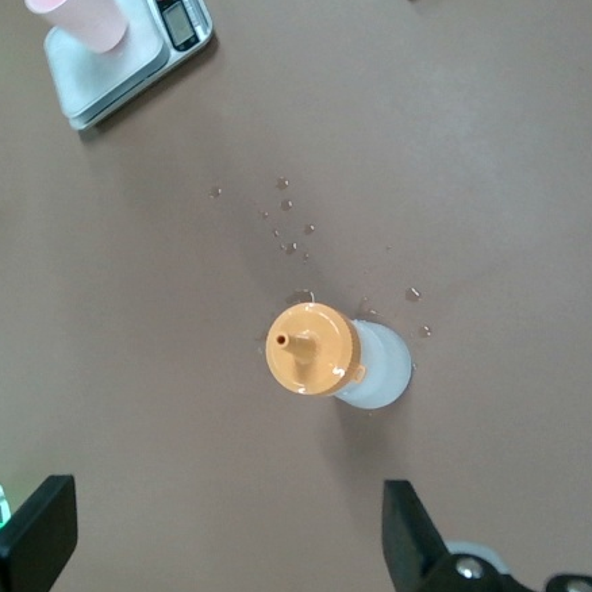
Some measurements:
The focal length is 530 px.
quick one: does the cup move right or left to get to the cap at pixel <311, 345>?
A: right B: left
A: right
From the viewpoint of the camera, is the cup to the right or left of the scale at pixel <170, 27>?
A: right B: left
B: left
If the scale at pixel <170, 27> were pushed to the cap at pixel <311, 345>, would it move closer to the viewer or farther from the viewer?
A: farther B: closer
B: closer
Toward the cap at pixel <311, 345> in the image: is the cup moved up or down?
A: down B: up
A: down
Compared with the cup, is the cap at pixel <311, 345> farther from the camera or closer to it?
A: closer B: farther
A: closer
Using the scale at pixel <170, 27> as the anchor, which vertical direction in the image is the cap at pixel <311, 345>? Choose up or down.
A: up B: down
B: down
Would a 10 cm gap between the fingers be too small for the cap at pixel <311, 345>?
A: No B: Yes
A: No
